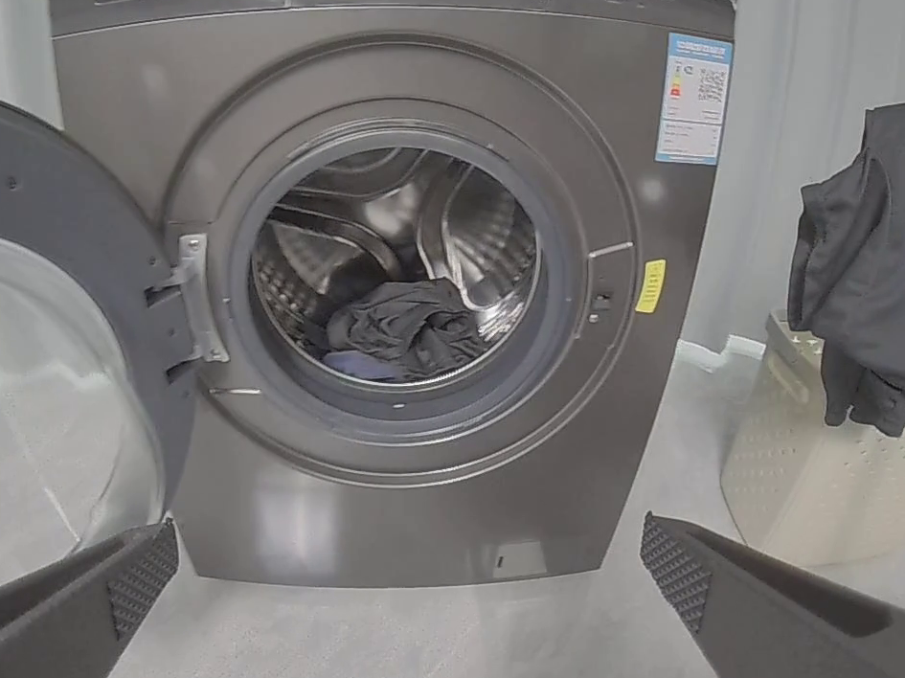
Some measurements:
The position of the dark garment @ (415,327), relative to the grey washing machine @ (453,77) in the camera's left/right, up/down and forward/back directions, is 0.02 m to the left, 0.23 m down and 0.23 m forward.
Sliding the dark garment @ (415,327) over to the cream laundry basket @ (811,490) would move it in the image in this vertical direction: down.
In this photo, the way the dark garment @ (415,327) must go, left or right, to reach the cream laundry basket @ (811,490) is right.
